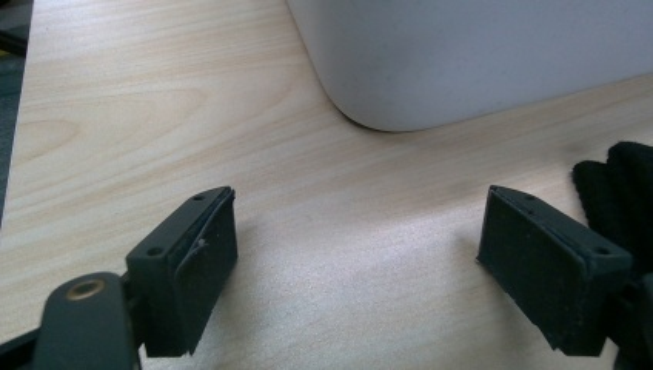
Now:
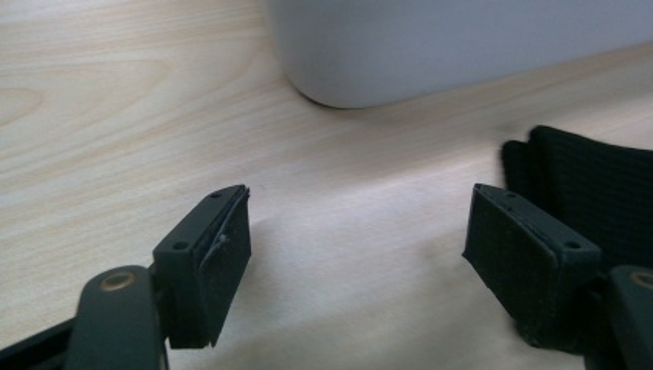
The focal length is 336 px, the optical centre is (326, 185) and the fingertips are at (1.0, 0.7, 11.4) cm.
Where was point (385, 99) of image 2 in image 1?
[441, 119]
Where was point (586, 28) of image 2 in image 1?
out of view
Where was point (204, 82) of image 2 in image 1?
[242, 109]
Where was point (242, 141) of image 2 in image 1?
[284, 168]
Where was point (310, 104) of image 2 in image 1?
[356, 128]
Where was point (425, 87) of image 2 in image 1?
[483, 105]
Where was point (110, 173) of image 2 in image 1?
[142, 204]
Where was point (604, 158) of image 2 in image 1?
out of view
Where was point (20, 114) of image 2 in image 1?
[54, 146]
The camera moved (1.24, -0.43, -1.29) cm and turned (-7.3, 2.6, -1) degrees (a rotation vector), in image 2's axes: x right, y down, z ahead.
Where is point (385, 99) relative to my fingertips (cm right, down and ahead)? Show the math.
Match in image 1: (441, 119)
Lens distortion: small
Corrected for the turn = (441, 119) rotated by (7.3, -2.6, 1) degrees = (429, 76)
Parallax in x = 429 − 385 = 44 px
Pixels from centre = 429 − 326 = 103 px
Depth = (focal length × move right − pixels from centre × move ahead) ÷ parallax = (336 × 1.24 − 103 × (-1.29)) ÷ 44 = (416.64 − (-132.87)) ÷ 44 = 549.51 ÷ 44 = 12.5 cm
Right of the camera = (x − centre x) × depth ÷ focal length = (385 − 326) × 12.5 ÷ 336 = 2.2 cm
Down from the camera = (y − centre y) × depth ÷ focal length = (99 − 185) × 12.5 ÷ 336 = -3.2 cm
From the fingertips = (right, down, depth) − fingertips = (2.2, -3.2, 12.5) − (1.0, 0.7, 11.4) = (1.2, -3.9, 1.1) cm
If I closed now, would that point be between the fingertips? no
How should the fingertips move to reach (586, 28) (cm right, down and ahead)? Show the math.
Match in image 1: out of view, so can't triangulate
Depth by eye ≈ 12.2 cm
Right of the camera = (x − centre x) × depth ÷ focal length = (586 − 326) × 12.2 ÷ 336 = 9.4 cm
Down from the camera = (y − centre y) × depth ÷ focal length = (28 − 185) × 12.2 ÷ 336 = -5.7 cm
From the fingertips = (right, down, depth) − fingertips = (9.4, -5.7, 12.2) − (1.0, 0.7, 11.4) = (8.4, -6.4, 0.8) cm
If I closed now, would that point be between the fingertips? no
